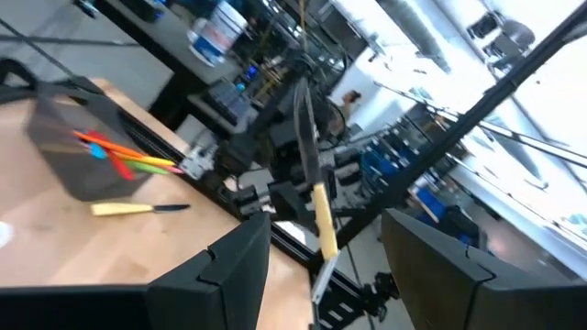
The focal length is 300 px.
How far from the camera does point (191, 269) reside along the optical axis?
0.211 feet

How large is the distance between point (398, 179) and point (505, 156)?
5.238 m

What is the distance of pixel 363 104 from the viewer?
5337mm

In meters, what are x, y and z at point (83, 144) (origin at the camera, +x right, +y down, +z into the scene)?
(-0.320, -0.035, 0.443)

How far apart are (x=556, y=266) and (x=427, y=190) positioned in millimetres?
2185

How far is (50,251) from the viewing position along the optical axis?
374 mm

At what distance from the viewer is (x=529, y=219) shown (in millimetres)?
4787

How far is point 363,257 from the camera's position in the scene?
12.424 ft

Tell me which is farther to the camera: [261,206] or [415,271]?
[261,206]

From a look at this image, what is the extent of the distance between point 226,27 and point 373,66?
4.608 metres

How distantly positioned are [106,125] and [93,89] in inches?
6.13

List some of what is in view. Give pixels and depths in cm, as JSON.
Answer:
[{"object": "cream-handled metal utensil", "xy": [320, 215], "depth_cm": 33.3}]

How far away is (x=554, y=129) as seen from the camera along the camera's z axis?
157.75 inches

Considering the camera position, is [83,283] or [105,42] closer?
[83,283]

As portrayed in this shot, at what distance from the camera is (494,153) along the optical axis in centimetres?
493.6

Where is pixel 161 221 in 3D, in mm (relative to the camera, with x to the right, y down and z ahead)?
(-252, 101, 556)

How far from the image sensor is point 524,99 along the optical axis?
408.5 centimetres

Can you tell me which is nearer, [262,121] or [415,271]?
[415,271]
